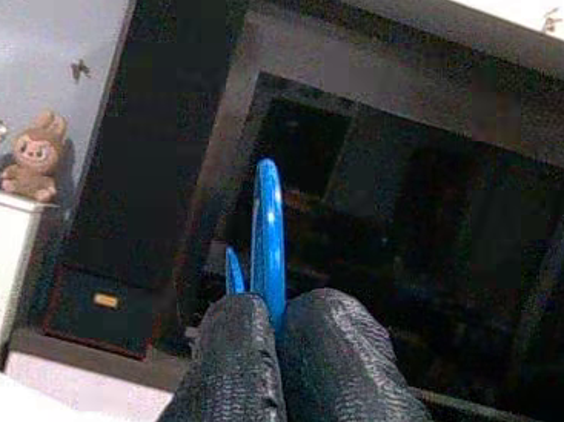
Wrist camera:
What is the Euclidean distance between the spot at pixel (234,399) and the spot at pixel (0,201), in m? Digits only.
1.269
How much is the distance from the spot at pixel (380,395) to the spot at pixel (5,168), in m? Digits only.
1.578
How far is the spot at pixel (380,395) from me, looking through this camera, in m? Digits only.
0.066
is the spot at pixel (5,168) more distant from the lens than the spot at pixel (234,399)
Reply YES or NO.
YES
Report the depth value at the spot at pixel (361,336). I need it in m. Digits only.
0.079
I'd like the distance from the camera to the spot at pixel (0,201). I need it in m. Digits only.
1.199
Straight-line distance, the spot at pixel (292,338) to the spot at pixel (411,399), in m? Digits only.
0.021
What's the distance from my viewpoint to the spot at pixel (411,399), in m? Digits only.
0.068
